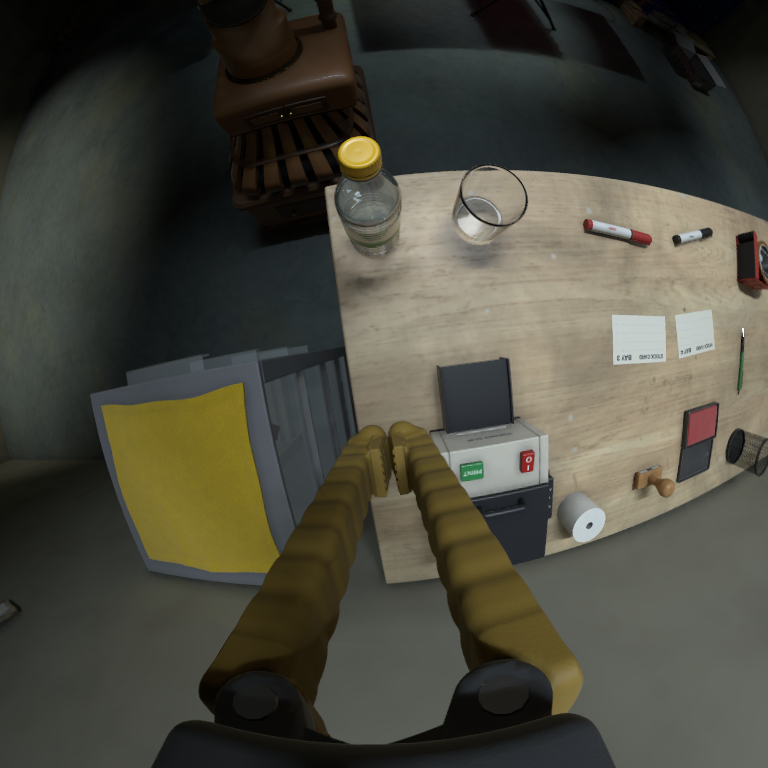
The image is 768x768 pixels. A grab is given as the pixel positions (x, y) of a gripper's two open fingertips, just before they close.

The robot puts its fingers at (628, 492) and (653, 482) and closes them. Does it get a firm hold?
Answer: No

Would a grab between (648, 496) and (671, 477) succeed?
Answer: Yes

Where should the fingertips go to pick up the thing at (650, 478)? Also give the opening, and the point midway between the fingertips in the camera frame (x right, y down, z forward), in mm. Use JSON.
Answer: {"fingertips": [[657, 501], [663, 464]], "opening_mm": 70, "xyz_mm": [459, 165, 395]}

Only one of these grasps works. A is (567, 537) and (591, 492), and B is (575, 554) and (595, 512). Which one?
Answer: A

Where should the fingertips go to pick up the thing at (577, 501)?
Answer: [[561, 534], [597, 496]]

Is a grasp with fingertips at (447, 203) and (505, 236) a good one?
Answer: Yes

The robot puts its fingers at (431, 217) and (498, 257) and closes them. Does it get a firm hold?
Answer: No

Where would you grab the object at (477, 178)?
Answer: [[448, 201], [503, 239]]

